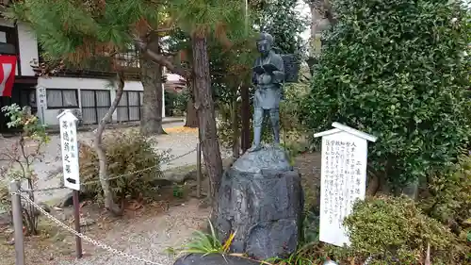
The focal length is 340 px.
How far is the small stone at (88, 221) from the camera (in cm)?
489.3
